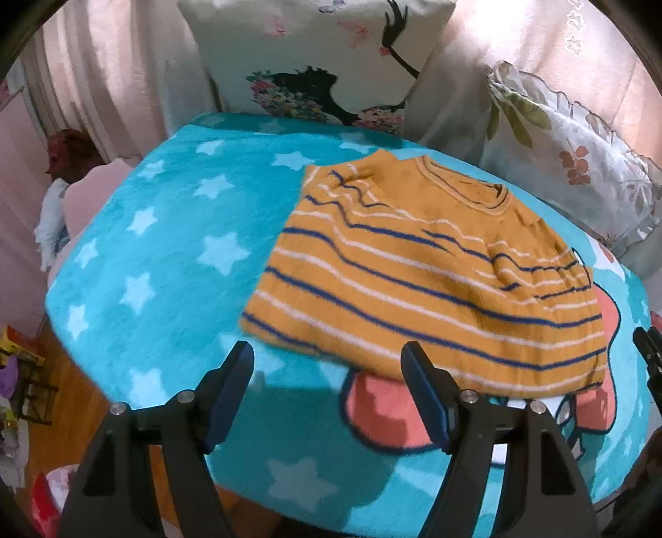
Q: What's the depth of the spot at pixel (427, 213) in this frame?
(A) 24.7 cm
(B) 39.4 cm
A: (A) 24.7 cm
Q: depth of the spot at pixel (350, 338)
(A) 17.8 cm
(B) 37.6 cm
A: (A) 17.8 cm
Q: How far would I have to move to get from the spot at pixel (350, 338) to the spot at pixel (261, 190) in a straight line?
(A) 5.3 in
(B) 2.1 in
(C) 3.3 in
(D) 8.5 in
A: (D) 8.5 in
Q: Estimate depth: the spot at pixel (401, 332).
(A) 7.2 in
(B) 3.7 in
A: (A) 7.2 in
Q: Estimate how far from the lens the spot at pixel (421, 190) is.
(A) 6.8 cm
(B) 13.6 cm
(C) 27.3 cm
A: (C) 27.3 cm
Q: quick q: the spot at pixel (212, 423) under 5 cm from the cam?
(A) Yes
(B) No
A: (B) No
